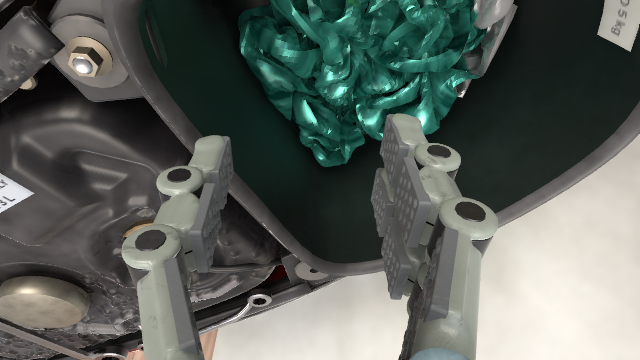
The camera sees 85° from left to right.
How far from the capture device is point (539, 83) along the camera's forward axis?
0.827 ft

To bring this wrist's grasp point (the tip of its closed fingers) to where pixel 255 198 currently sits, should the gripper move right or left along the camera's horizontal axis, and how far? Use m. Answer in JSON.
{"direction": "left", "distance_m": 0.032}

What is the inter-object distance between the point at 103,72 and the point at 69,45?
0.015 metres

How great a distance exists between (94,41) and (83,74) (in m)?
0.014

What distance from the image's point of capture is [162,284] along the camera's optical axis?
0.278 feet

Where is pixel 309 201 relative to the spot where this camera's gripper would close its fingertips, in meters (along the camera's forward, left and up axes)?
(0.146, 0.003, -0.023)

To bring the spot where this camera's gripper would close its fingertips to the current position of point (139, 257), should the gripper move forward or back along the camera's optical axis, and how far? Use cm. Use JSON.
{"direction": "back", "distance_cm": 5.6}

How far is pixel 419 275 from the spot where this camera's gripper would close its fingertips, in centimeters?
6.3

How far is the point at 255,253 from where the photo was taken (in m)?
0.254

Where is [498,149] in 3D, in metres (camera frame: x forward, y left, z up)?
(0.264, -0.134, 0.023)

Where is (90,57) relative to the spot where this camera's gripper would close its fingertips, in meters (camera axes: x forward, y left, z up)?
(-0.005, 0.086, 0.043)

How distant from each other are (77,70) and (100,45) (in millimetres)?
14

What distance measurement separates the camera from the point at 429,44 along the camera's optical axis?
0.246m

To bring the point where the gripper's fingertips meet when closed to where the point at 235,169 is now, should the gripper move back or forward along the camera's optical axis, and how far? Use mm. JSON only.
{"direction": "forward", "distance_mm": 51}

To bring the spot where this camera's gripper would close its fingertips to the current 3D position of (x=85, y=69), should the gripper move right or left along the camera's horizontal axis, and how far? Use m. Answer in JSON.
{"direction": "left", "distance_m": 0.090}

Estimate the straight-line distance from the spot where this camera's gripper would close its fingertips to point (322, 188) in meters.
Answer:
0.172

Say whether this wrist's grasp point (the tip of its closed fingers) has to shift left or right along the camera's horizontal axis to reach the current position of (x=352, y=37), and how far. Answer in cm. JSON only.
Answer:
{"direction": "right", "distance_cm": 2.8}

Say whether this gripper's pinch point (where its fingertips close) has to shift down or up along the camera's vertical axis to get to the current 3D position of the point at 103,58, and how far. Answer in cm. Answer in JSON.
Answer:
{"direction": "up", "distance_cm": 4.5}

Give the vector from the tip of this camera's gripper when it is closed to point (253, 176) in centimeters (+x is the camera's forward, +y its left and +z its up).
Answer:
(6.9, 3.5, -0.3)

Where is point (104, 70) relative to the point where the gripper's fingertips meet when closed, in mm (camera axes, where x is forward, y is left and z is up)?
(6, 87, 42)
